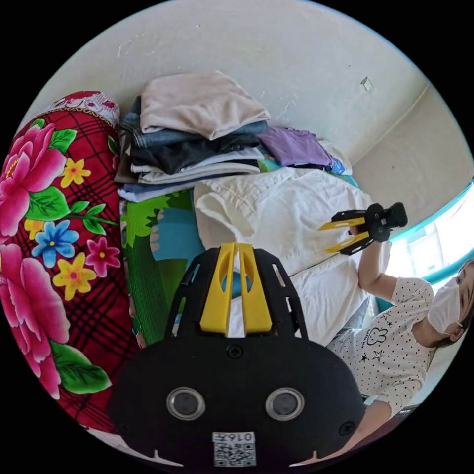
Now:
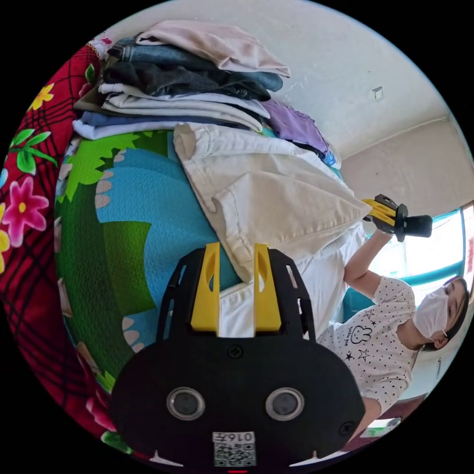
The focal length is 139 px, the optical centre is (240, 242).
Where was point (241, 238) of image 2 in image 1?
hidden
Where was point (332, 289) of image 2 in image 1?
[343, 297]
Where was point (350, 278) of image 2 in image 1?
[364, 284]
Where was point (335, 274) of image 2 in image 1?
[346, 282]
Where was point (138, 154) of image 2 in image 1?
[173, 213]
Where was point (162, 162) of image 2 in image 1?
[191, 215]
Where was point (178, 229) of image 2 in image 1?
hidden
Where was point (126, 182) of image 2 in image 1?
[170, 233]
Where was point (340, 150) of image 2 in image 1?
[352, 153]
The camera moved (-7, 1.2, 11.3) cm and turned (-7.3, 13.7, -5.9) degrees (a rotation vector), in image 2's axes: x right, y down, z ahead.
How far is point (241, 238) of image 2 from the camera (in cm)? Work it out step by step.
Match in image 1: hidden, so can't triangulate
Depth by eye ≈ 24.3 cm
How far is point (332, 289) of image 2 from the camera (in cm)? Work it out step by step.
Match in image 1: (343, 297)
Lens distortion: too large to triangulate
Depth by eye ≈ 44.2 cm
